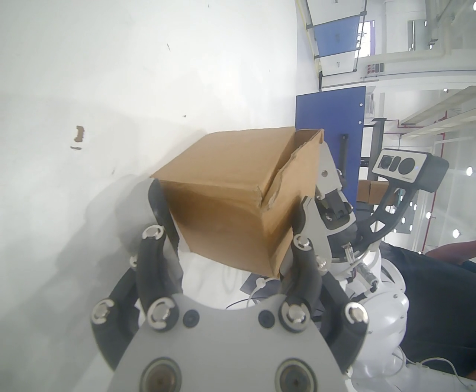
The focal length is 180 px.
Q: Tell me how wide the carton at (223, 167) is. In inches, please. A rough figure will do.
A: The breadth of the carton at (223, 167) is about 3in.
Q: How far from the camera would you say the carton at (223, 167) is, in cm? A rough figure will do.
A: The carton at (223, 167) lies at roughly 10cm from the camera.
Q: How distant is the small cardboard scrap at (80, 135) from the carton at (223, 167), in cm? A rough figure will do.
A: The distance of the carton at (223, 167) from the small cardboard scrap at (80, 135) is about 8cm.
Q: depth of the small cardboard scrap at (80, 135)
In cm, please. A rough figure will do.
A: The estimated depth of the small cardboard scrap at (80, 135) from the camera is 9cm.
